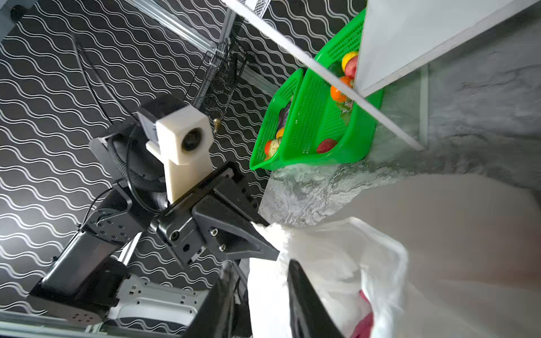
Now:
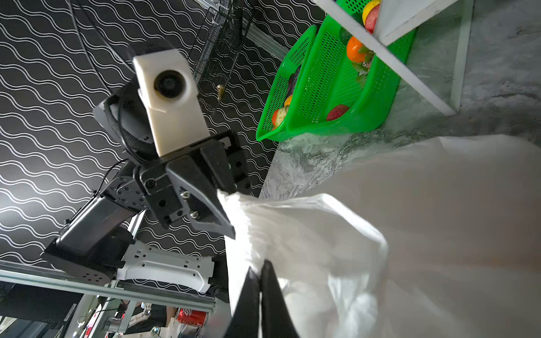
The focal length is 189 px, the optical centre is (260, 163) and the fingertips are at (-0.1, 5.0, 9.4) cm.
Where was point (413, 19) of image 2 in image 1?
[383, 81]
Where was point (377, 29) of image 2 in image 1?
[356, 84]
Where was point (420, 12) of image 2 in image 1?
[388, 76]
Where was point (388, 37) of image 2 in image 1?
[365, 91]
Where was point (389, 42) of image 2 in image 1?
[366, 94]
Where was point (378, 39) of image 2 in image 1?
[357, 92]
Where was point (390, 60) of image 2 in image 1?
[367, 108]
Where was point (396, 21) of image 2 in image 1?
[370, 80]
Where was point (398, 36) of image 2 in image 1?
[372, 91]
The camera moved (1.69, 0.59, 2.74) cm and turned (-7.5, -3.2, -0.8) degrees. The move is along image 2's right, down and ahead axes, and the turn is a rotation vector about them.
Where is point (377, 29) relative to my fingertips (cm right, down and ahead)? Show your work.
Match in image 1: (356, 84)
Lens distortion: small, but non-square pixels can throw off triangulation
Depth ≈ 21.0 cm
Right of the camera ≈ 13.1 cm
Down from the camera ≈ -14.0 cm
From the fingertips = (right, down, depth) − fingertips = (13.1, -14.0, 21.0) − (-0.1, 5.0, 9.4) = (13.2, -19.0, 11.6) cm
Between the fingers? no
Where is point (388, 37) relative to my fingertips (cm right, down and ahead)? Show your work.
Match in image 1: (365, 91)
Lens distortion: small, but non-square pixels can throw off triangulation
Depth ≈ 19.5 cm
Right of the camera ≈ 13.3 cm
Down from the camera ≈ -12.2 cm
From the fingertips = (right, down, depth) − fingertips = (13.3, -12.2, 19.5) − (-0.1, 5.0, 9.4) = (13.4, -17.2, 10.1) cm
Between the fingers? no
